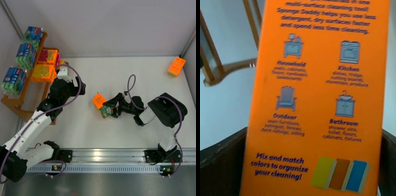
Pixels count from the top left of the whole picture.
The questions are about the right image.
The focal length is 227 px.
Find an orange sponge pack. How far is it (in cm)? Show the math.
Position in the image: (317, 92)
Opposite edges: (255, 81), (384, 92)
Size in the image = √((384 − 255)² + (92 − 81)²) = 129 px
Actual size ≈ 6.5 cm
Distance = focal length × actual size ÷ size in the image = 227 × 6.5 ÷ 129 = 11.4 cm
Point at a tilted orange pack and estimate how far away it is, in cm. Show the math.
Position in the image: (317, 74)
Opposite edges: (255, 81), (384, 92)
Size in the image = √((384 − 255)² + (92 − 81)²) = 129 px
Actual size ≈ 6.5 cm
Distance = focal length × actual size ÷ size in the image = 227 × 6.5 ÷ 129 = 11.4 cm
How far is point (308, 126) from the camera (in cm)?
11.1
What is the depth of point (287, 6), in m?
0.116
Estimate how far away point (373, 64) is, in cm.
11.3
